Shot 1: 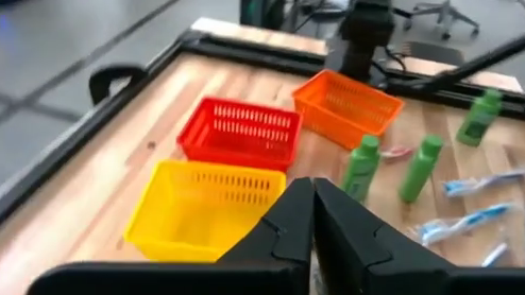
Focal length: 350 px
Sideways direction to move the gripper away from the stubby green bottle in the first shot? left
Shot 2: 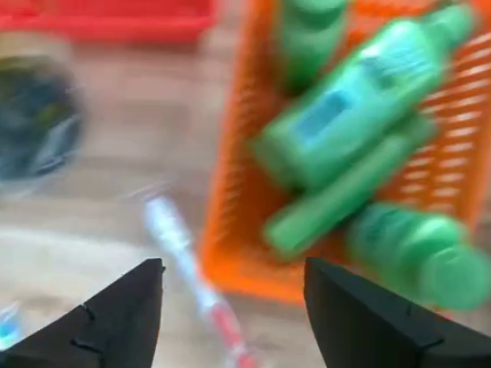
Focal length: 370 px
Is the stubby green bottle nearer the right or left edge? right
